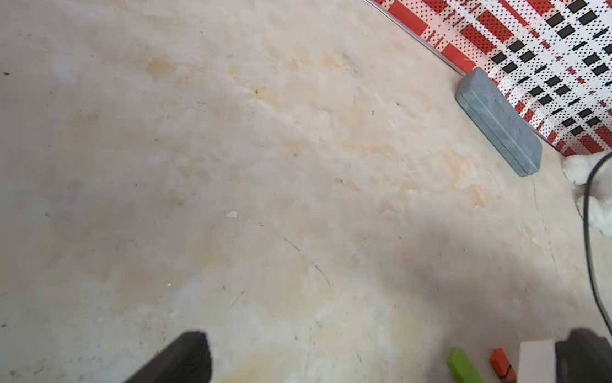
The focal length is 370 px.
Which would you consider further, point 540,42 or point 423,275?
point 540,42

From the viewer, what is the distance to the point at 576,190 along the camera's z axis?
1.984ft

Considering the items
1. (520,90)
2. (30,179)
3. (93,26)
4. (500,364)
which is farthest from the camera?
(520,90)

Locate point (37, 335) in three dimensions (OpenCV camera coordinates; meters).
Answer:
(-0.122, 0.061, 0.216)

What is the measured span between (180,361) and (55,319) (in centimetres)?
15.5

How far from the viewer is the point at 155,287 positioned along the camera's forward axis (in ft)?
0.801

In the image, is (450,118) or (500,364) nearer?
(500,364)

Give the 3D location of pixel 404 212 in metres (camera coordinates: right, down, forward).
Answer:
(0.099, 0.020, 0.364)

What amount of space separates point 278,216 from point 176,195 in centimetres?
7.2

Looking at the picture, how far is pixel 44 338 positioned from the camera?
21.7 centimetres

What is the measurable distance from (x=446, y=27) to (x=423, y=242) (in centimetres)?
34.7

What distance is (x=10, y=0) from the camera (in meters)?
0.256

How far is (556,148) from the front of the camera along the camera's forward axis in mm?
682

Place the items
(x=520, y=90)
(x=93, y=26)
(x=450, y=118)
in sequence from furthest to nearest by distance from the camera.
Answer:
(x=520, y=90)
(x=450, y=118)
(x=93, y=26)

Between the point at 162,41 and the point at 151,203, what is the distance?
4.71 inches

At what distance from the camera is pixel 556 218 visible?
0.528m

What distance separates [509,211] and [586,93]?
1.037 feet

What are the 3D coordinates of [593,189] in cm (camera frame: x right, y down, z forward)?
(52.1, 0.2, 59.1)

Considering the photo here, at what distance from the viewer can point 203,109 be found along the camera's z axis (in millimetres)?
295

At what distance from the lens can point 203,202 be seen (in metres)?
0.273

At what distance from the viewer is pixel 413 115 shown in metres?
0.426

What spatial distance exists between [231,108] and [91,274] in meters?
0.136

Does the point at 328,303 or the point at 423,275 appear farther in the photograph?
the point at 423,275
